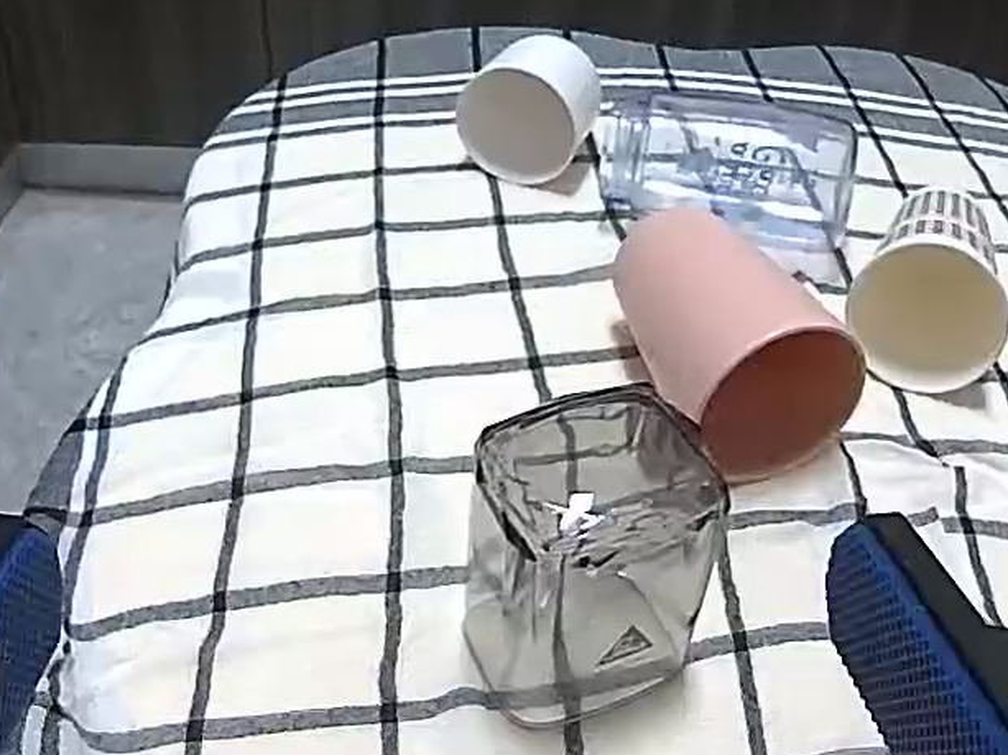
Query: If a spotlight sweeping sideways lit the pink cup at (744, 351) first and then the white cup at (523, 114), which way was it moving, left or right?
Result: left
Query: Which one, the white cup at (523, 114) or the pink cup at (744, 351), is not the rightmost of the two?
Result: the white cup
